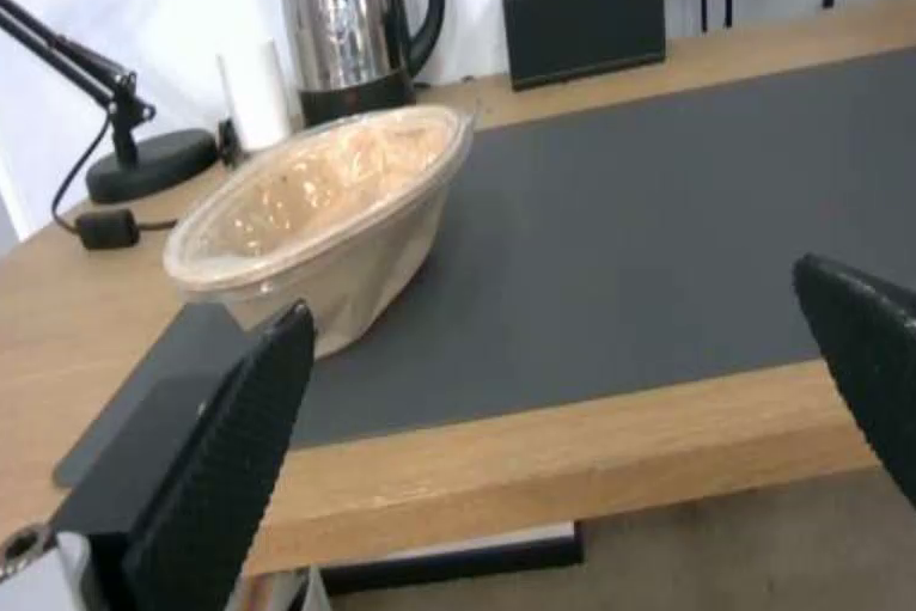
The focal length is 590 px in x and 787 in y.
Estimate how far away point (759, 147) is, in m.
0.452
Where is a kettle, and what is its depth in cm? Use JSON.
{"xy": [356, 56], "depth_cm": 71.1}
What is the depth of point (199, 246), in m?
0.310
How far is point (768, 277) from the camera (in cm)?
30.6
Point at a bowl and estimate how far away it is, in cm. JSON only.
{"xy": [324, 239], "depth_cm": 26.5}
